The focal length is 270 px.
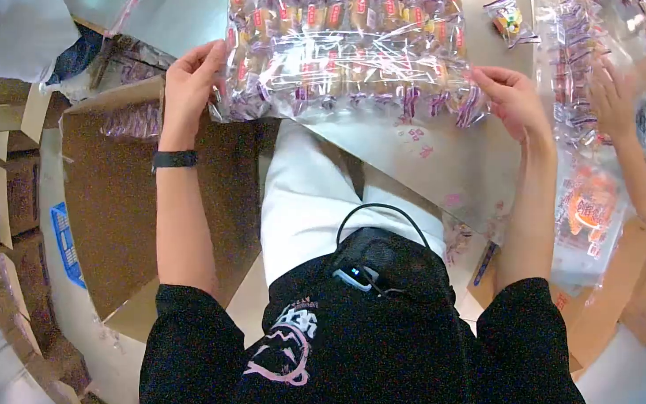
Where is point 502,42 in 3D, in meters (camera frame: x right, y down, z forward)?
(0.304, -0.269, 0.328)

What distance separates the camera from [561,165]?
359 millimetres

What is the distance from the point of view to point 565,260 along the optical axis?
0.40 meters

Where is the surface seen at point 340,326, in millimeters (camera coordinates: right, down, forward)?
(21, 167, 336)

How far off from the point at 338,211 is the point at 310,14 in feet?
1.05

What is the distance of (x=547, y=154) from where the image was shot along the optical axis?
24.3cm

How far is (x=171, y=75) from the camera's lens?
277mm

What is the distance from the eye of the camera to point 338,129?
38.1cm

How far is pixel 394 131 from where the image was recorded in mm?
373

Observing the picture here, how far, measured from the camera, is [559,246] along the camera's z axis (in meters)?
0.39

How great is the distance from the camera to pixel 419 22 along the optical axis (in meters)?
0.28

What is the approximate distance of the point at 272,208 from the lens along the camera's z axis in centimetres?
50.1

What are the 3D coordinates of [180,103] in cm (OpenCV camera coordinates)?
(-17.4, -11.5, 28.0)
